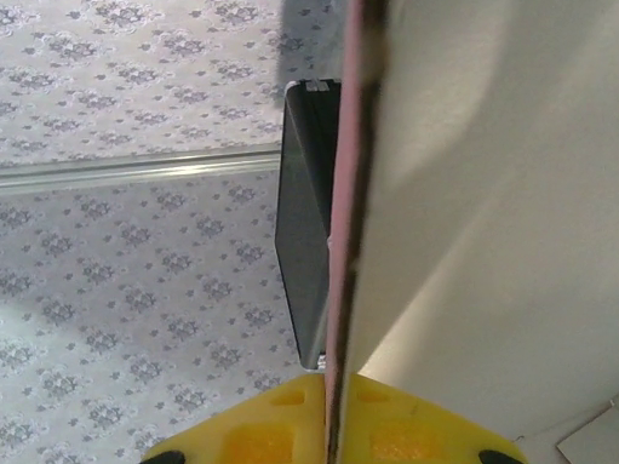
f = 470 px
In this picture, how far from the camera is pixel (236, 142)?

87.2 cm

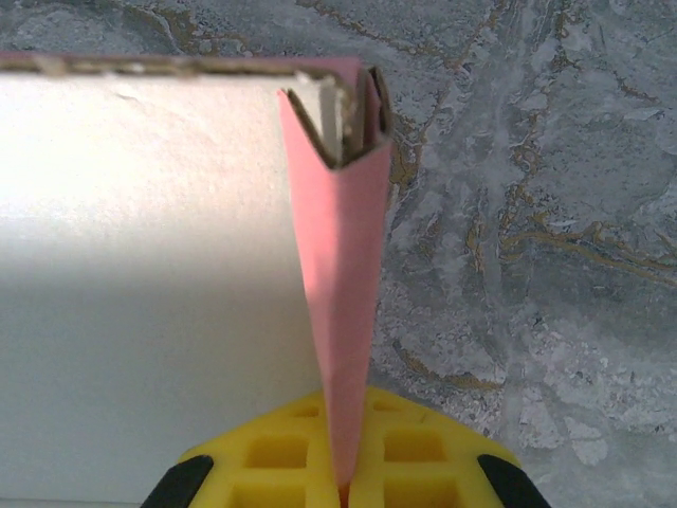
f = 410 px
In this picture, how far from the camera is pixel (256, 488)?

5.9 cm

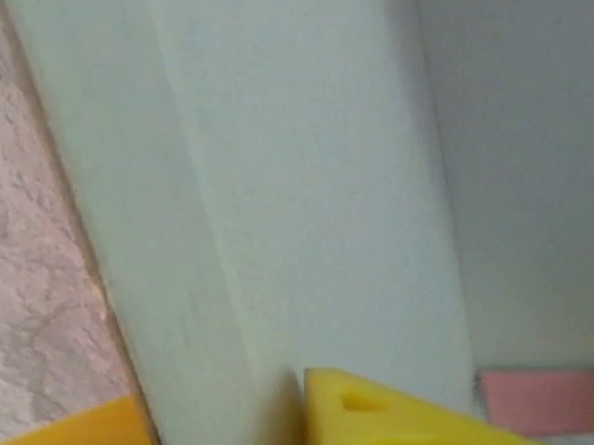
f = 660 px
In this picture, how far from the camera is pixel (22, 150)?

20.8 cm

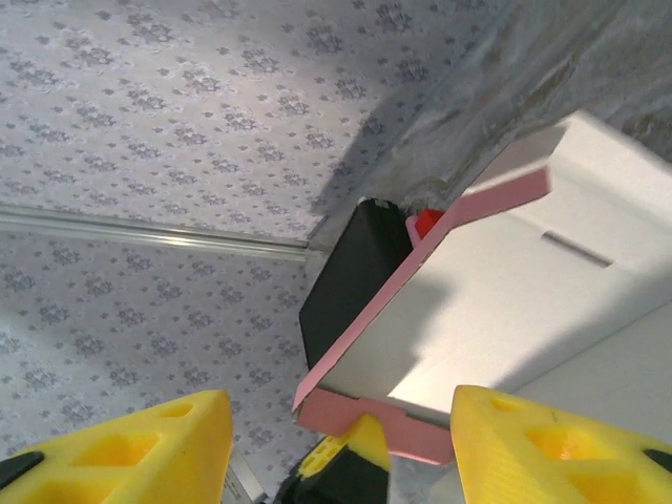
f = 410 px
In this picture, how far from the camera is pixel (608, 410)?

22.8 cm

